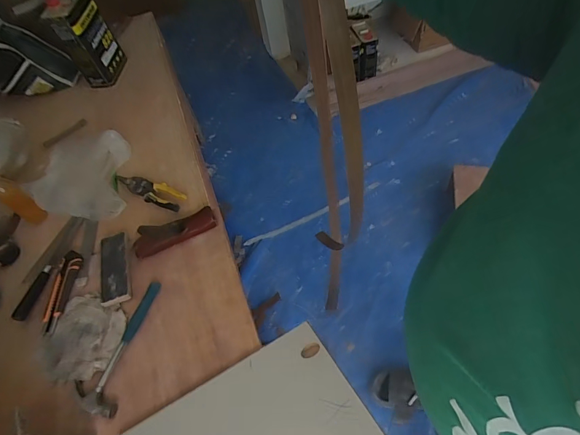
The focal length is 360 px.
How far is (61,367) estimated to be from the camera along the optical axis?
74.7cm

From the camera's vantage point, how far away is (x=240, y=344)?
28.27 inches

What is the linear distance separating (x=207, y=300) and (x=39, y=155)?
0.751 m

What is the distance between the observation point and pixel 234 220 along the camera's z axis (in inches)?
65.20

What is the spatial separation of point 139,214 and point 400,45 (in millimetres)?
1681

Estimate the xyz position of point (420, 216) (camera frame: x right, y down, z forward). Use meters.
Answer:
(0.559, -0.003, 1.516)

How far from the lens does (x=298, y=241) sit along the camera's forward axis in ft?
5.098

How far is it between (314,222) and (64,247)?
0.945 m

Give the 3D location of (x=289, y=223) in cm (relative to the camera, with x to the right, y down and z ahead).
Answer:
(0.2, 2.9, 161.8)

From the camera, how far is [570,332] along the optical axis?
184 millimetres

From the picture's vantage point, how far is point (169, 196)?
3.109ft

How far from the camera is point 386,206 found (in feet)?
5.159

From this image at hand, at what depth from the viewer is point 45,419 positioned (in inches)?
27.01

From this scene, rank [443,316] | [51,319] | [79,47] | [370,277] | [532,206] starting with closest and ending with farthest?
[532,206], [443,316], [51,319], [79,47], [370,277]

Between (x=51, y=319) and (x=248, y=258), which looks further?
(x=248, y=258)

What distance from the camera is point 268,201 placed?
170.2 cm

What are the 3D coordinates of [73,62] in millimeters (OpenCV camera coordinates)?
(-707, -509, 1235)

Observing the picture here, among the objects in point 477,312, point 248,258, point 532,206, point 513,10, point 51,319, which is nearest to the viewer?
point 532,206

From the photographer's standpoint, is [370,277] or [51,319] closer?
[51,319]

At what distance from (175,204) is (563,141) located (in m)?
0.865

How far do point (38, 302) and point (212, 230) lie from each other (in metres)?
0.410

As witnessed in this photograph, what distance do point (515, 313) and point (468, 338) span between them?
4.4 cm
